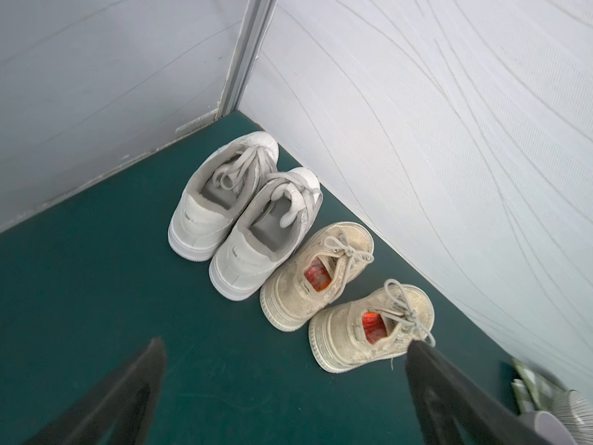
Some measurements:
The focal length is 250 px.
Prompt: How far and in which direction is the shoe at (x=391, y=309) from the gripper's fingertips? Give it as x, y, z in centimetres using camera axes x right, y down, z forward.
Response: (14.4, 6.7, 24.7)

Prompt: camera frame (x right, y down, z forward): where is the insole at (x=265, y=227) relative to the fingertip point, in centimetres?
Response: (-2.7, -3.9, 22.4)

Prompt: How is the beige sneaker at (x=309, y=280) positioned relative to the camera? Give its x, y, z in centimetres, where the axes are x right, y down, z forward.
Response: (3.0, 7.6, 32.3)

